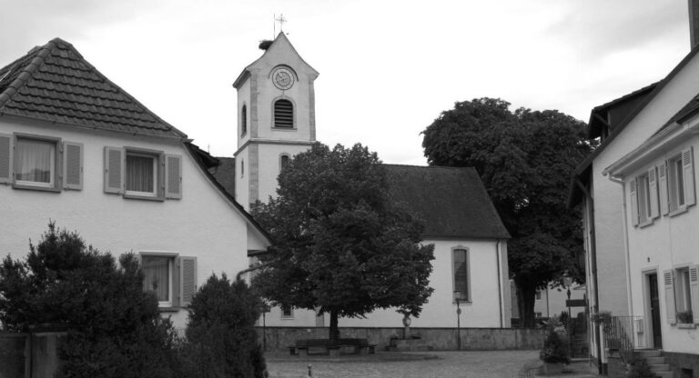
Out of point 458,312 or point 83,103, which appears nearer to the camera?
point 83,103

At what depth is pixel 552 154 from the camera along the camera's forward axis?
58531 mm

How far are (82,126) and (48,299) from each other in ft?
24.5

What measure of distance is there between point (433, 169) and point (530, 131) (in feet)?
21.2

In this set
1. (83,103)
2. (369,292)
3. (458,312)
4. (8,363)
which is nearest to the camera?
(8,363)

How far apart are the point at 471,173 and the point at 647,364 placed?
121 feet

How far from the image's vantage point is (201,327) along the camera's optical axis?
16.9m

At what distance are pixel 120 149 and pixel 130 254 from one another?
21.3 ft

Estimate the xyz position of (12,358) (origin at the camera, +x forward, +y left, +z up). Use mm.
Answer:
(13602, 4749, -2391)

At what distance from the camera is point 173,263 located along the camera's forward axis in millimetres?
22062

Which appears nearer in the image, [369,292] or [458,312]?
[369,292]

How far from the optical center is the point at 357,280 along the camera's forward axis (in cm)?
3888

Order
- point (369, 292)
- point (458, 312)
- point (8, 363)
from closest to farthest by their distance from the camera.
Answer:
point (8, 363) → point (369, 292) → point (458, 312)

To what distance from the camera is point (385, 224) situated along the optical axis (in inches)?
1607

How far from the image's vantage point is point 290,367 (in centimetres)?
3375

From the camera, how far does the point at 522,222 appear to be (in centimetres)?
5975

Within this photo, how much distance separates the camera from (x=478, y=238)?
5694 cm

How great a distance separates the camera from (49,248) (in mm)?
14250

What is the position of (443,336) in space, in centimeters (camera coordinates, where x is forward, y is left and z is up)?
(5112, -499, -783)

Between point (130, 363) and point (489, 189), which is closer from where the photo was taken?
point (130, 363)

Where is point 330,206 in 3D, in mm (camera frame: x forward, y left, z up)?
(40750, 787, -749)

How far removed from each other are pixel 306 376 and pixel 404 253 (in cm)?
1099

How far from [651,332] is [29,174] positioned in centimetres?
1591
